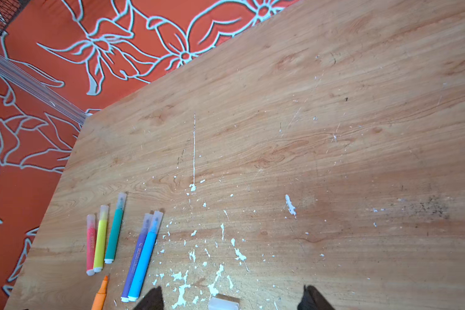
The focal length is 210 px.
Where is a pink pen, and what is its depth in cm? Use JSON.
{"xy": [90, 216], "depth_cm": 47.3}
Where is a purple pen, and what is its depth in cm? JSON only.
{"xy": [148, 218], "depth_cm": 37.9}
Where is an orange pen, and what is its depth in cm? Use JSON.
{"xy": [100, 295], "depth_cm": 35.9}
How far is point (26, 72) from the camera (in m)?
0.655
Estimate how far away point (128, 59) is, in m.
0.604
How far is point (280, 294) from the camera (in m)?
0.234
